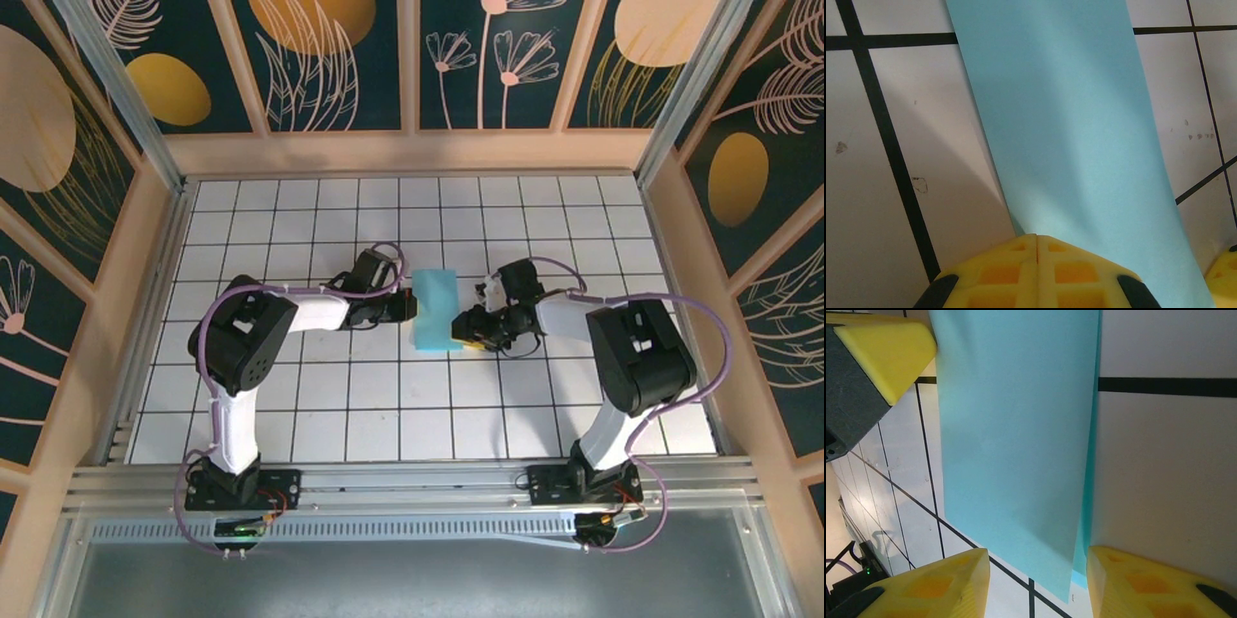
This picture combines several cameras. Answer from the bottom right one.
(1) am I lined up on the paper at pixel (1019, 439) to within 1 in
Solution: no
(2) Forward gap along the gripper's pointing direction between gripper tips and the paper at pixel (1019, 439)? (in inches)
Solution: 1.2 in
